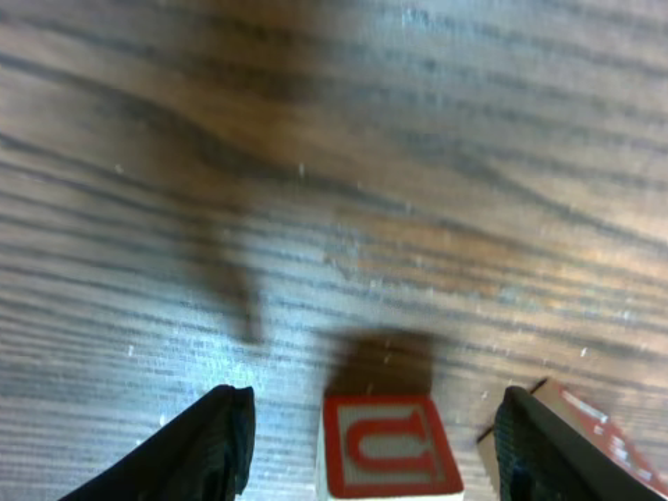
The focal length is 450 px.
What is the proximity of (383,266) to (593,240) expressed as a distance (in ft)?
0.168

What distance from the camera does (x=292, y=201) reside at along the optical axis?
0.311ft

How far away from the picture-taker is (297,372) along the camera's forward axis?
0.115m

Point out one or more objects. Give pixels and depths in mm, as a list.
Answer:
- red-U cube [390,448]: 104 mm

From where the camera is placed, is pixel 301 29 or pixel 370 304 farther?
pixel 370 304

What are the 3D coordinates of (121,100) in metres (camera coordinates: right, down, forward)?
(-0.038, -0.027, 0.084)

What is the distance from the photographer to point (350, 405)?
4.57 inches

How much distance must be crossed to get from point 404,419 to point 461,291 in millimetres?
35

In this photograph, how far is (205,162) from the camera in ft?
0.294

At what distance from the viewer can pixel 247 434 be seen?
4.07 inches

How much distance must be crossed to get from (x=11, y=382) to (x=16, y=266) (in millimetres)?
31

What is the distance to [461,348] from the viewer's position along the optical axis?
0.380ft

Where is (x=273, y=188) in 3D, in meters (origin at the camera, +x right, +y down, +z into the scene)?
(-0.012, -0.013, 0.093)

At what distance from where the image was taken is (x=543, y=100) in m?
0.089

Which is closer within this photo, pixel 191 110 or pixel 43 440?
pixel 191 110

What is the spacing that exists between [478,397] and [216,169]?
92 millimetres

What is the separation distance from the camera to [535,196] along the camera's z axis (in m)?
0.099
